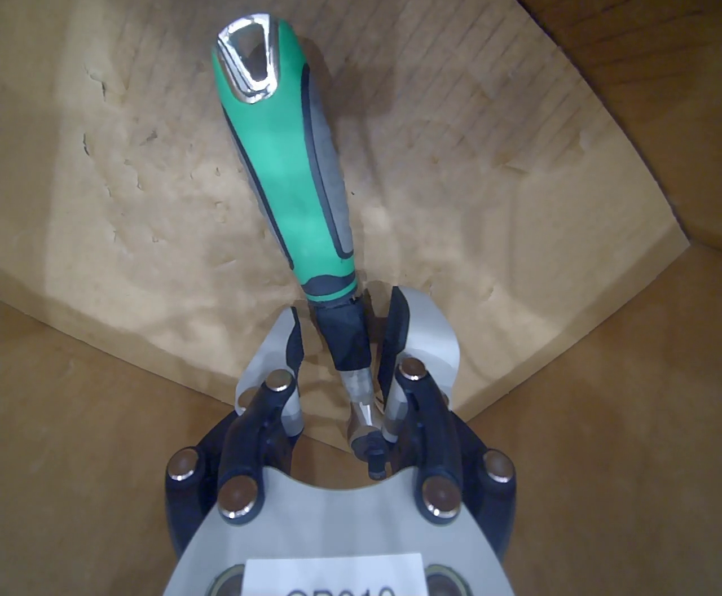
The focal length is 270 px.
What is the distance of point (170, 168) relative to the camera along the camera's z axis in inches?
4.32

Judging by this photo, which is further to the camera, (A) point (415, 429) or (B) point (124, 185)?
(B) point (124, 185)

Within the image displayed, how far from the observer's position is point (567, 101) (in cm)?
9.2

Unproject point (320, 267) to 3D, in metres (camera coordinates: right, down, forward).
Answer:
(-0.011, -0.014, 0.107)

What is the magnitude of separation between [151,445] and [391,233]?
15.8cm

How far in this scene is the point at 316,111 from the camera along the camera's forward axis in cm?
8.3

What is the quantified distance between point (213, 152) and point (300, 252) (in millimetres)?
55

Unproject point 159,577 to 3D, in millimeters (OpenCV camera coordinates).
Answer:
(-75, 107, 106)

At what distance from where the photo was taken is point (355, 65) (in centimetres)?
8.9

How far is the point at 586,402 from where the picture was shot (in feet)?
0.442

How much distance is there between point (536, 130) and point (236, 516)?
6.05 inches

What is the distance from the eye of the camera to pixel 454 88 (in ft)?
0.303

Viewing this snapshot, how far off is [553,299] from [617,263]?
0.034 m

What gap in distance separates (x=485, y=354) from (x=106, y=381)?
8.42 inches

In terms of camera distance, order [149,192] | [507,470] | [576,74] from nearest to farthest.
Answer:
[507,470] → [576,74] → [149,192]

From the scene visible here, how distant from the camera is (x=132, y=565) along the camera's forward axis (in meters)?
0.105

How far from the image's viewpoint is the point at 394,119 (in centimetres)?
9.8

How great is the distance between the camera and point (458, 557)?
0.056 m

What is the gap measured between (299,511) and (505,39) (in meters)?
0.152

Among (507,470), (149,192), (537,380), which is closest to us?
(507,470)

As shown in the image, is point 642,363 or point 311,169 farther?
point 642,363

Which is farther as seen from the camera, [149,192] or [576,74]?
[149,192]

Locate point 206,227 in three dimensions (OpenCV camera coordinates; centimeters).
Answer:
(-6.3, -3.5, 12.3)
